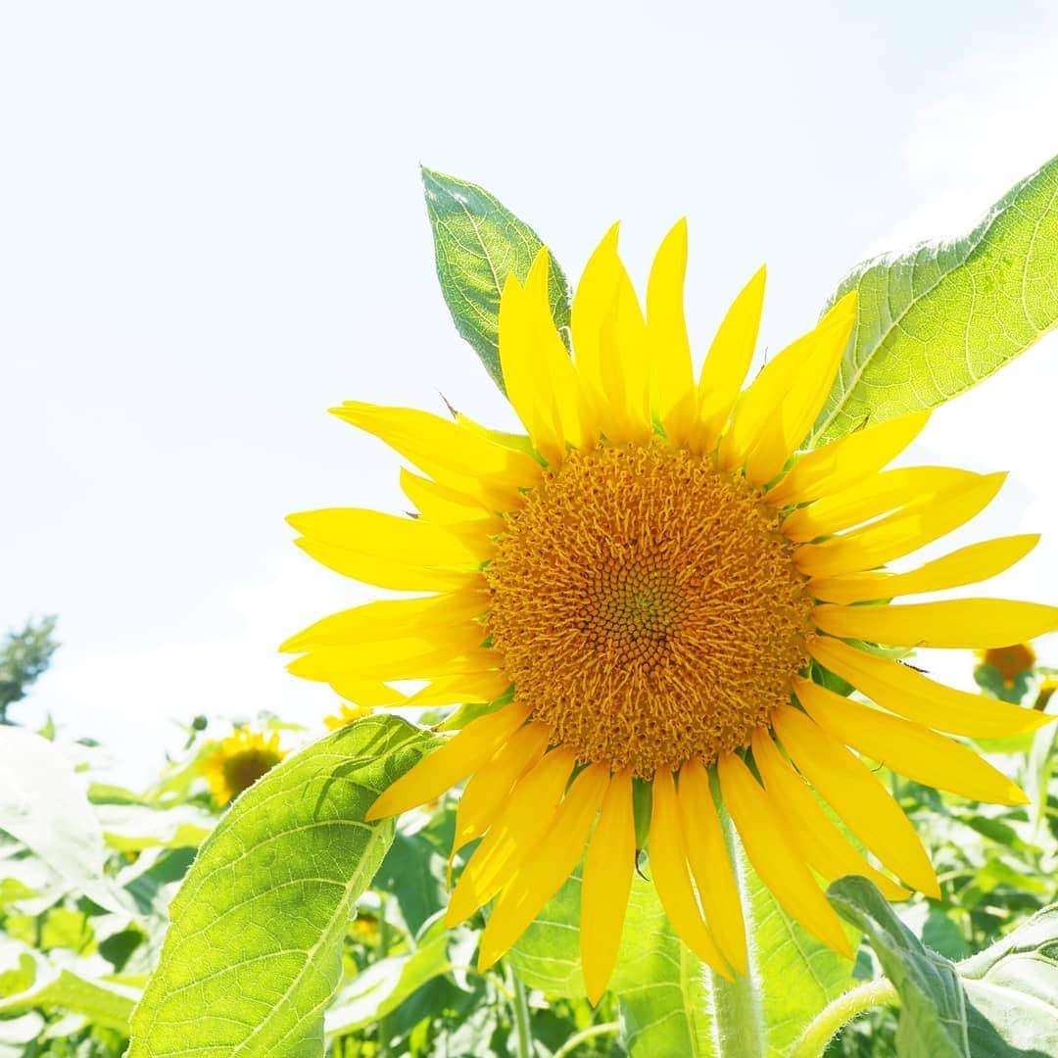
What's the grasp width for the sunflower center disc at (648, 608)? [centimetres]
11.0
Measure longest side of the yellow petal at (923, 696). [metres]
0.079
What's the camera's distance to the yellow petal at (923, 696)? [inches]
21.7
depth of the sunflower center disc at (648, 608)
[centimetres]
60.0
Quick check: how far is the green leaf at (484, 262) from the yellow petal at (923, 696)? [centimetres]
21.1
